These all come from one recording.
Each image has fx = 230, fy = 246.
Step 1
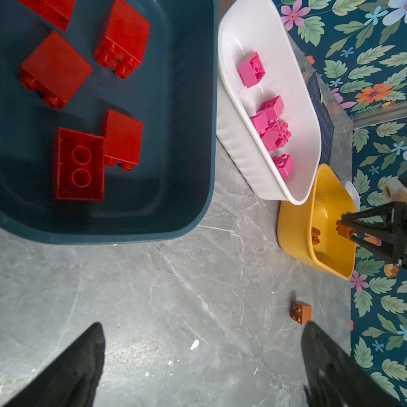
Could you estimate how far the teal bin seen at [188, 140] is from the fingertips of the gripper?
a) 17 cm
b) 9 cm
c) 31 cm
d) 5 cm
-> a
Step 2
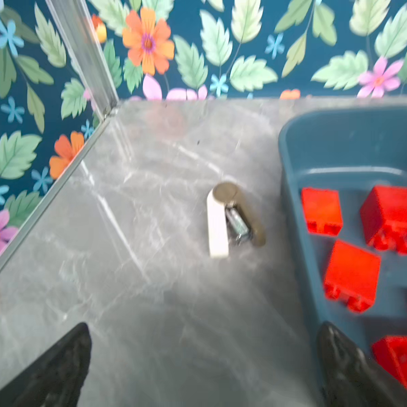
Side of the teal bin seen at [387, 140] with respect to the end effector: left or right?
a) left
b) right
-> b
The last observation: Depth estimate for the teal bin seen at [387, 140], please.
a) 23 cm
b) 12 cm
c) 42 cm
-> a
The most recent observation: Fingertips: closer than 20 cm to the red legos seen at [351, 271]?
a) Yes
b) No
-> a
